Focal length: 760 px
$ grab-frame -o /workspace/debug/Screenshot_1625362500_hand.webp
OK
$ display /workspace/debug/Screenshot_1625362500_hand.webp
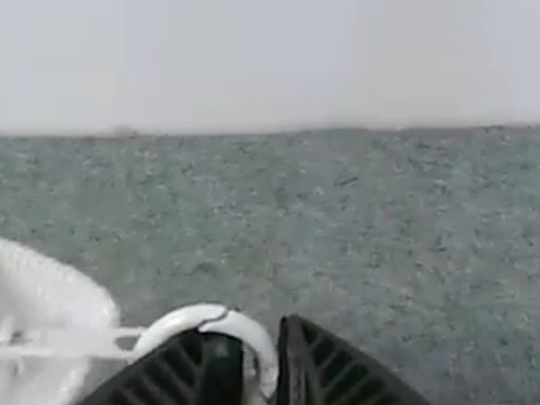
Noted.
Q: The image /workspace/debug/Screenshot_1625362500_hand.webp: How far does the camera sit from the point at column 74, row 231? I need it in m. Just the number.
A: 0.374
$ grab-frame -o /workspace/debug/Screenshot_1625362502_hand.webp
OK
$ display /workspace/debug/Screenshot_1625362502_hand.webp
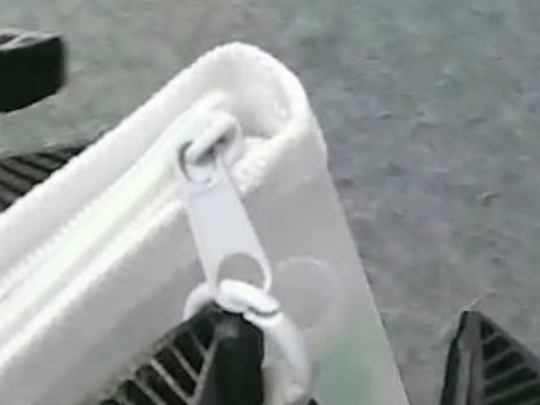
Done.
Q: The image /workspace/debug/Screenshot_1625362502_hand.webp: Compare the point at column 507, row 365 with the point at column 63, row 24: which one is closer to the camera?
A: point at column 507, row 365
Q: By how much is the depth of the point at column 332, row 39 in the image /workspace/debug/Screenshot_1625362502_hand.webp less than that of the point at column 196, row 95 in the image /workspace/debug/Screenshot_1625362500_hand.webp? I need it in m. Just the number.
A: 0.060
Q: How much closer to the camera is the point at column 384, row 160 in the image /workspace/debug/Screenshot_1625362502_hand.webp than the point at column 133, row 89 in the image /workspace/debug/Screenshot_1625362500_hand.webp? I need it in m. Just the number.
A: 0.078
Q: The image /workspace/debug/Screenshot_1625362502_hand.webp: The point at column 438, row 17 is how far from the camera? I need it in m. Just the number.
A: 0.363
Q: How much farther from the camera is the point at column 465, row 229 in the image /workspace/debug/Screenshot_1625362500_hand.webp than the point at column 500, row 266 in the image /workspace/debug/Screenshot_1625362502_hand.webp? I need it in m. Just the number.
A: 0.062
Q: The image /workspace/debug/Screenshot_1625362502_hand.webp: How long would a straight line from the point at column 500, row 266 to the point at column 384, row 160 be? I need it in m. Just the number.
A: 0.066
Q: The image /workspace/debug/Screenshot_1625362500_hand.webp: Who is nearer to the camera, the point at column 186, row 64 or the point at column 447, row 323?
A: point at column 447, row 323
